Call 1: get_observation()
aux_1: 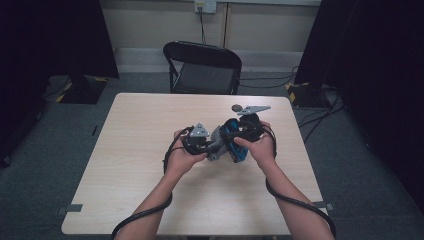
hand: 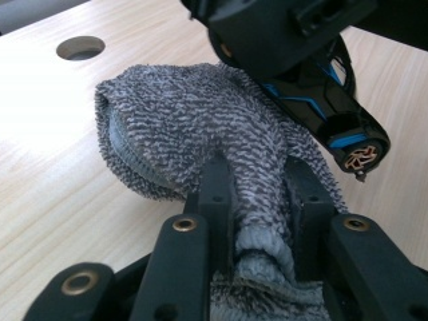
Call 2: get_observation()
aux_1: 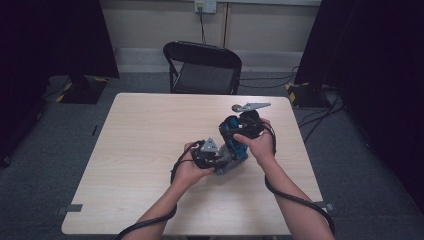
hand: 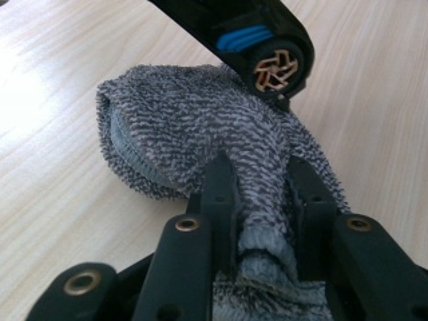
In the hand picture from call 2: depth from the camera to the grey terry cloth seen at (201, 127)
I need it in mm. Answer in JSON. {"result_mm": 89}
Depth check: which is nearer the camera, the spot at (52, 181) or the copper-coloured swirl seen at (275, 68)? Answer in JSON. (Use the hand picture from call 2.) {"result": "copper-coloured swirl seen at (275, 68)"}
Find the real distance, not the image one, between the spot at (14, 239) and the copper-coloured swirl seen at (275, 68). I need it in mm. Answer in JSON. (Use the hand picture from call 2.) {"result_mm": 144}
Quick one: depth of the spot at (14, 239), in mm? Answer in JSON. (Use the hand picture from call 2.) {"result_mm": 144}
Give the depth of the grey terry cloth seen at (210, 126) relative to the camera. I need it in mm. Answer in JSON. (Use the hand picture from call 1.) {"result_mm": 88}
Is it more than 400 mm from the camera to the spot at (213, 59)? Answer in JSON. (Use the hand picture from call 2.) {"result": false}
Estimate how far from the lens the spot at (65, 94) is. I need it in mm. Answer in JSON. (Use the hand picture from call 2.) {"result_mm": 201}
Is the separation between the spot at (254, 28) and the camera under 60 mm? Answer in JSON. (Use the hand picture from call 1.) {"result": false}
